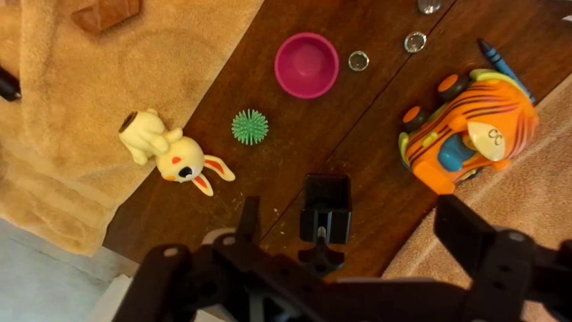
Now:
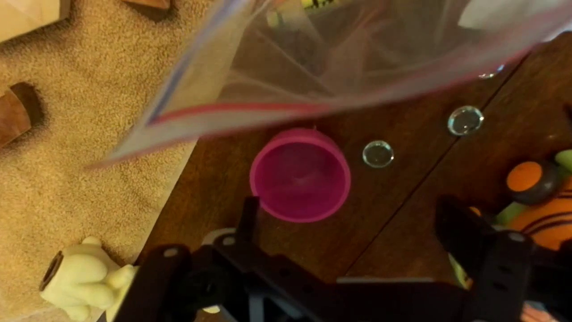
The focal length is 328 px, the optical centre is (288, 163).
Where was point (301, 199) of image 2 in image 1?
[305, 85]
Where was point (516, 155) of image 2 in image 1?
[446, 72]
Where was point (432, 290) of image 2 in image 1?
on the gripper
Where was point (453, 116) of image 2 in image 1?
[408, 37]
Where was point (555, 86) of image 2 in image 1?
[471, 24]
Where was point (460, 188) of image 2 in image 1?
[410, 94]
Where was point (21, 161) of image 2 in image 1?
[116, 41]
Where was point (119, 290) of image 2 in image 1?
[171, 143]
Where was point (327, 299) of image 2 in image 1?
on the gripper
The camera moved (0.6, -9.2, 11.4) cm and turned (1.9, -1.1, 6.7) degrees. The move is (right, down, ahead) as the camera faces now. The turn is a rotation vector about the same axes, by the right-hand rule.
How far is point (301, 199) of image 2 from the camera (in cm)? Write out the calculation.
Match in image 1: (305, 85)
Lens distortion: small
Without the rotation = (305, 85) rotated by (-1.9, 1.1, -6.7) degrees = (303, 95)
Shift in y = 95 − 199 = -104 px
Pixels from centre = 95 − 163 = -68 px
Depth = (focal length × move down − pixels from centre × move ahead) / shift = (328 × (-9.2) − (-68) × 11.4) / (-104) = (-3017.6 − (-775.2)) / (-104) = -2242.4 / (-104) = 21.6 cm
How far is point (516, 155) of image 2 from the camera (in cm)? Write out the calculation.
Match in image 1: (446, 72)
Lens distortion: small
Without the rotation = (446, 72) rotated by (-1.9, 1.1, -6.7) degrees = (441, 65)
Shift in y = 65 − 155 = -90 px
Pixels from centre = 65 − 163 = -98 px
Depth = (focal length × move down − pixels from centre × move ahead) / shift = (328 × (-9.2) − (-98) × 11.4) / (-90) = (-3017.6 − (-1117.2)) / (-90) = -1900.4 / (-90) = 21.1 cm
